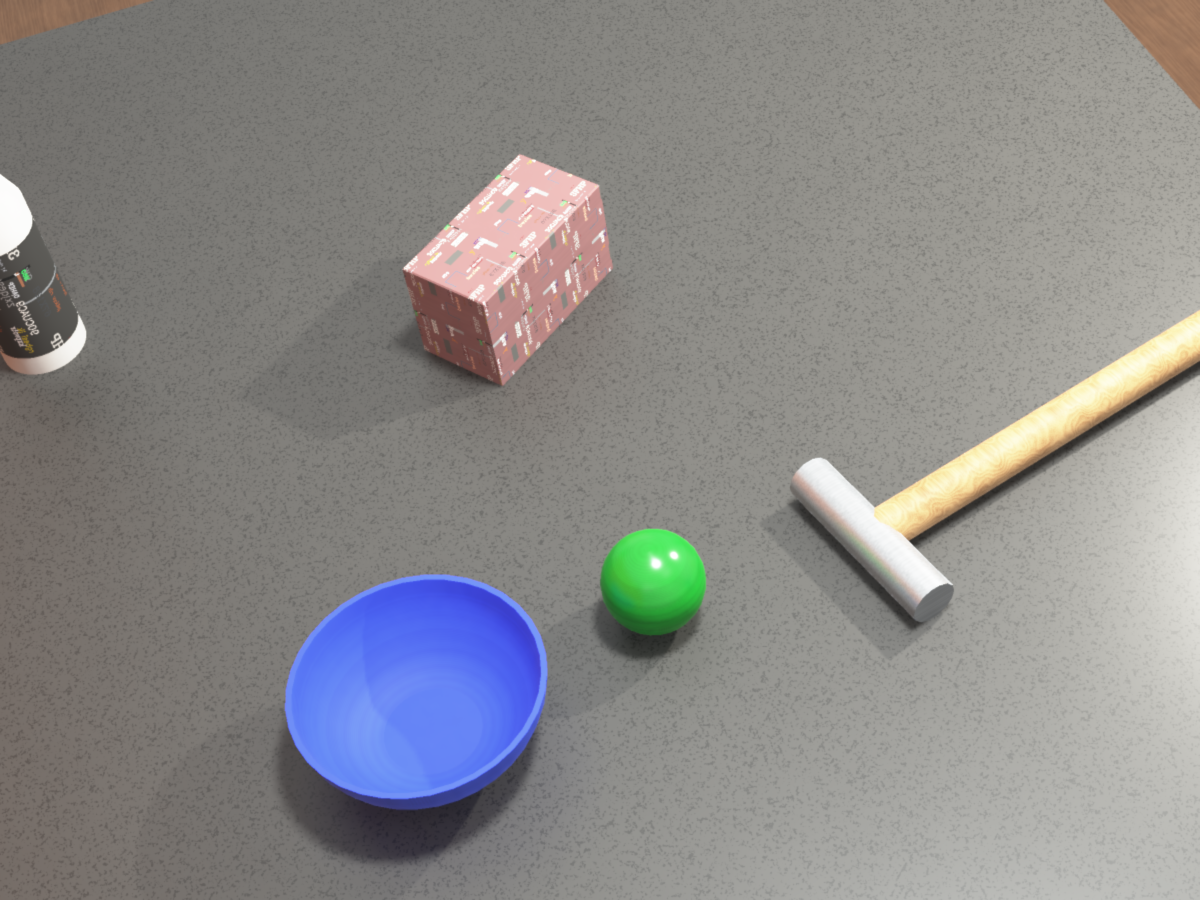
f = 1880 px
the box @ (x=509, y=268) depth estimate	1113 mm.
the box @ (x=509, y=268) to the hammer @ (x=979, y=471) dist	299 mm.
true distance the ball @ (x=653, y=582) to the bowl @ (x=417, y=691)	143 mm.
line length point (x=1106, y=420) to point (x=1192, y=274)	131 mm.
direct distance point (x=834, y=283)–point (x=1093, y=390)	189 mm.
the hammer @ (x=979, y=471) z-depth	1033 mm.
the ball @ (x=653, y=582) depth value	977 mm.
